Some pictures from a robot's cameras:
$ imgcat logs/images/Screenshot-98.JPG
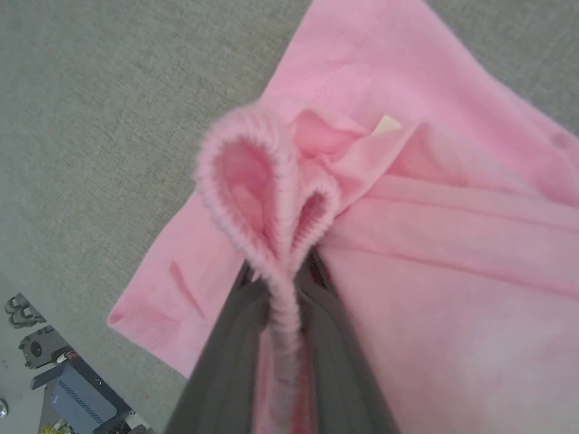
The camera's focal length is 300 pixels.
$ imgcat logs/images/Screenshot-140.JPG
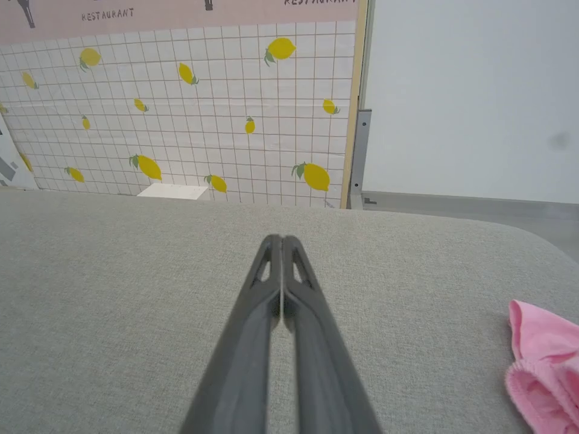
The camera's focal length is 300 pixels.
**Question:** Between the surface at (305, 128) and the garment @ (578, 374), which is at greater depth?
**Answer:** The surface at (305, 128)

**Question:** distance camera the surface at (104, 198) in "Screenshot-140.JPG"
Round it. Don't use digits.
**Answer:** Forty-six centimetres

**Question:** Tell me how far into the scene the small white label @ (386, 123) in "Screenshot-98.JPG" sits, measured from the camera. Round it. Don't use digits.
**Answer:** Ten centimetres

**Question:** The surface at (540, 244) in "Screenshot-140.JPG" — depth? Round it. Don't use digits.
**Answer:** Thirty-eight centimetres

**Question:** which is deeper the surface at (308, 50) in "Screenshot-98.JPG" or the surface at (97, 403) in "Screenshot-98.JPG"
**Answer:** The surface at (97, 403) in "Screenshot-98.JPG"

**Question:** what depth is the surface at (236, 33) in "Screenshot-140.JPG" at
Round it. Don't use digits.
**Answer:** Seventy-one centimetres

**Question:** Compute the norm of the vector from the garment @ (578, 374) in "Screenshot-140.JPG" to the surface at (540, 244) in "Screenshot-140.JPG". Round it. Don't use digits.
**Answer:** Twenty-four centimetres

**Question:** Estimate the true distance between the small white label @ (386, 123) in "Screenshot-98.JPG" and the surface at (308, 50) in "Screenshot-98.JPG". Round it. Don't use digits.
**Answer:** Four centimetres

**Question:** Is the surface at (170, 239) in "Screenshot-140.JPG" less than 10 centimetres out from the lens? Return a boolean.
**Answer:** False

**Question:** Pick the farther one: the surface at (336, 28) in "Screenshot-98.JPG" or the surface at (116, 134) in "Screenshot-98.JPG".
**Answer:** The surface at (116, 134) in "Screenshot-98.JPG"

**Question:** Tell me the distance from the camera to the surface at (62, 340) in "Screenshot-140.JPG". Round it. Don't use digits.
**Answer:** Twenty-three centimetres

